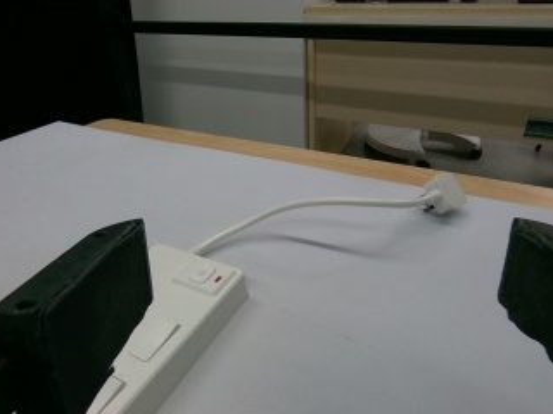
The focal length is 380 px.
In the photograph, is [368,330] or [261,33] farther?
[261,33]

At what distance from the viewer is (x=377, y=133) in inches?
76.45

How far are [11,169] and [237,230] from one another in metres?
0.370

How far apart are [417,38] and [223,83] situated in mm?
871

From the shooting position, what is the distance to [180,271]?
275 millimetres

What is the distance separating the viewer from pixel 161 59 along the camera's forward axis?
1640 millimetres

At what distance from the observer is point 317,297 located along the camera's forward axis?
0.920ft

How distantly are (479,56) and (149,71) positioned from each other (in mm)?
1328

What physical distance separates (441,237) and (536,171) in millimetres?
1689

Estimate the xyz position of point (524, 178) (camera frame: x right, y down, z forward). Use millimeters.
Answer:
(1100, -127, 1613)

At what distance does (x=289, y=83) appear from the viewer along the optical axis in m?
1.502

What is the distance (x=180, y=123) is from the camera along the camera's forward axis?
1.768 m

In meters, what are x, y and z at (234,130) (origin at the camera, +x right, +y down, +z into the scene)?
(-0.187, -0.344, 1.686)

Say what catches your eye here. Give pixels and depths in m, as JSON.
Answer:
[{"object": "strip", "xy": [177, 318], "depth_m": 0.238}]

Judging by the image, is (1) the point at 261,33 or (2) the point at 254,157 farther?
(1) the point at 261,33

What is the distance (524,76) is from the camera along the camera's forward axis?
1.177 meters

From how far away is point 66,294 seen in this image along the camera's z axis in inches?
2.52

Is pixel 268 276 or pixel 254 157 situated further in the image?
pixel 254 157
